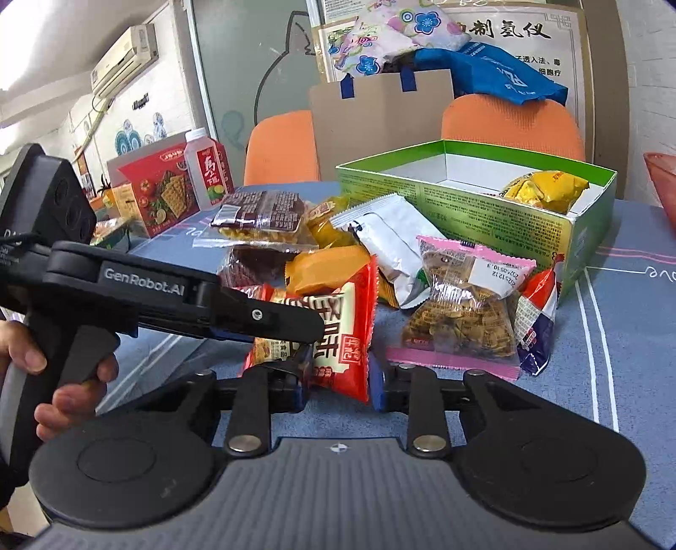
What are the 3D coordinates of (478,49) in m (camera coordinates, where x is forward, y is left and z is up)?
(0.677, -0.396, 0.661)

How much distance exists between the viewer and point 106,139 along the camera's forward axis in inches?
72.81

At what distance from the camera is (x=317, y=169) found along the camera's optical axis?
0.92 m

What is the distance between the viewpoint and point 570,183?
0.625ft

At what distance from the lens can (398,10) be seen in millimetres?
675

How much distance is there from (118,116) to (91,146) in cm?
75.1

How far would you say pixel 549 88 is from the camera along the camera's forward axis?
55.6cm

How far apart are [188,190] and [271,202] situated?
13.54 inches

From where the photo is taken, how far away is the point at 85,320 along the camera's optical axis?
0.12 m

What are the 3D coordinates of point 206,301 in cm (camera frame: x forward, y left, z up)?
(11.6, 5.4, -1.0)

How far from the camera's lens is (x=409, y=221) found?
23.9cm

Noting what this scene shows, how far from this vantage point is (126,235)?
0.43 meters

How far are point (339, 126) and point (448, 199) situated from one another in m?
0.69

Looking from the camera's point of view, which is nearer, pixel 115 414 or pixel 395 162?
pixel 115 414

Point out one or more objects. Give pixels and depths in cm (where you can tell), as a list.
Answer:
- red cracker box (159,190): 47.3 cm
- pink-edged clear packet (464,313)
- open green box (464,211): 22.5 cm
- yellow packet (544,188): 19.1 cm

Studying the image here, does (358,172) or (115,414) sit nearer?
(115,414)

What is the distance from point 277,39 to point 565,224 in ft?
4.27

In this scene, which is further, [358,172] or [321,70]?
[321,70]
